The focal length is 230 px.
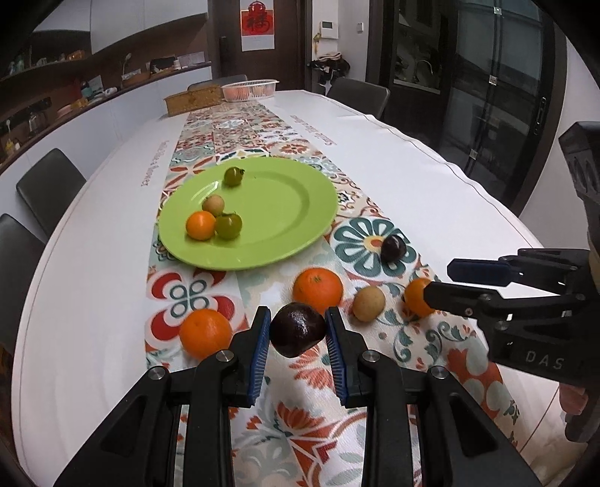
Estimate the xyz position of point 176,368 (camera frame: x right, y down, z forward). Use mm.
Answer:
(-97, 92, 150)

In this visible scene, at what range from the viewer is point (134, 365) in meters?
0.146

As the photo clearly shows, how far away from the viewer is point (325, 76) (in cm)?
166.1

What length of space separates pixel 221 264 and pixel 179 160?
339 millimetres

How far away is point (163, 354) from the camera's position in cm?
15.7

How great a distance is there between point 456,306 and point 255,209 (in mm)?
234

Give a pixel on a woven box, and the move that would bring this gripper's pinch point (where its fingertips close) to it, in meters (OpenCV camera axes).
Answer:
[193,100], offset (-0.453, -0.709, 0.636)

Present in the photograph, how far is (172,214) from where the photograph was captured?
0.250m

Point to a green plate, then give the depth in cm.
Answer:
(285, 221), 25.7 cm

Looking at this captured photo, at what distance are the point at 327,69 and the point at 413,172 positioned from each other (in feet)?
6.332

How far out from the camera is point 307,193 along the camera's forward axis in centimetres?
28.4

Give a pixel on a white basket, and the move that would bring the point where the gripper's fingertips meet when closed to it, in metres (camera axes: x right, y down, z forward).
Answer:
(248, 90), offset (-0.206, -0.731, 0.650)

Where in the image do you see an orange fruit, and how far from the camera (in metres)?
(201, 225), 0.218 metres

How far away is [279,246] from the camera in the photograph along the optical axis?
21.5 cm

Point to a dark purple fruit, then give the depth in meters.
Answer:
(297,330), 0.106 meters

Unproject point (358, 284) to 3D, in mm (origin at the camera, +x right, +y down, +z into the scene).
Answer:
(56, 28, 206)

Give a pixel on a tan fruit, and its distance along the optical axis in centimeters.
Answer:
[368,302], 16.8 centimeters

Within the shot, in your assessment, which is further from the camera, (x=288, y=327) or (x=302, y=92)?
(x=302, y=92)

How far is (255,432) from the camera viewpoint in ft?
0.402

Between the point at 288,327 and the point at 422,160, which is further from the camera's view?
the point at 422,160

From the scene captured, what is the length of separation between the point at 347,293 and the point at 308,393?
93mm

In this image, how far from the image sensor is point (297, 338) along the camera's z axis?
0.105 m

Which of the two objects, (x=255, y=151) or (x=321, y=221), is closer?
(x=321, y=221)
